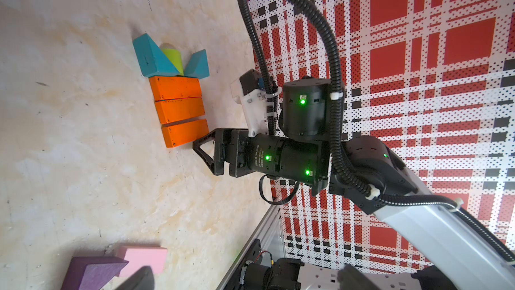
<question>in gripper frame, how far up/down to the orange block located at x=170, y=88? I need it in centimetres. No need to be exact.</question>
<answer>Up by 6 centimetres.</answer>
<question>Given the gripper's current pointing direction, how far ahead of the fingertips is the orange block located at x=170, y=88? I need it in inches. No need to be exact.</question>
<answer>9 inches.</answer>
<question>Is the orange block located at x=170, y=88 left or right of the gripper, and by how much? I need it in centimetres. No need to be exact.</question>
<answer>Left by 11 centimetres.</answer>
